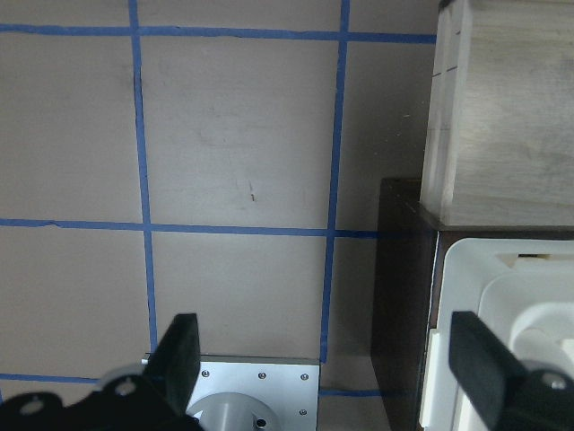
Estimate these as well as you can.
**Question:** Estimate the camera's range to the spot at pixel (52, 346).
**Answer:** 59 centimeters

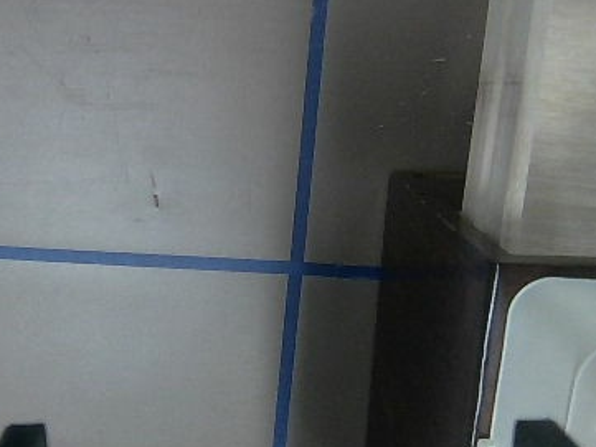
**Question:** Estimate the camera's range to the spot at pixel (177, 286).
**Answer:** 55 centimeters

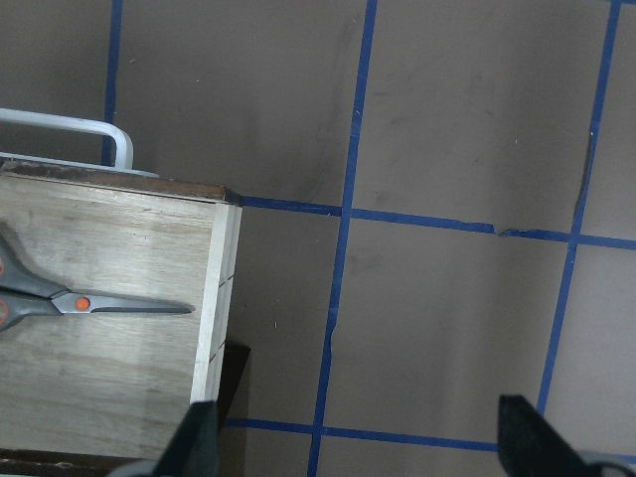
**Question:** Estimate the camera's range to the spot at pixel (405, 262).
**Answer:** 48 centimeters

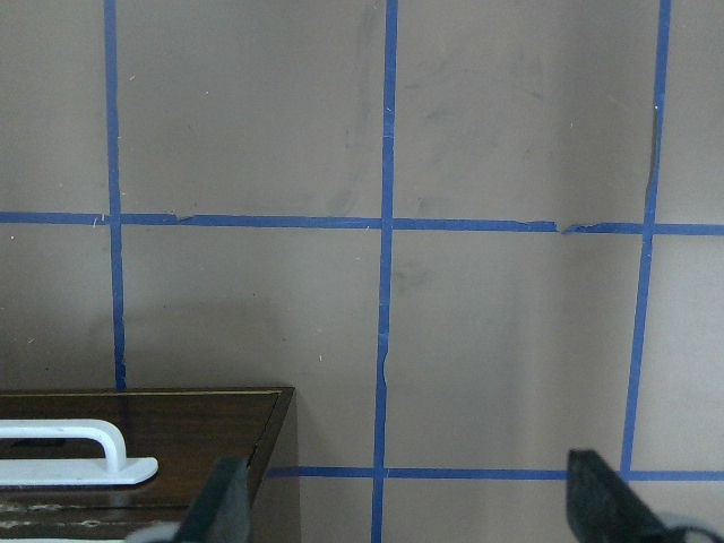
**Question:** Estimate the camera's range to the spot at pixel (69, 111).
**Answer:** 46 centimeters

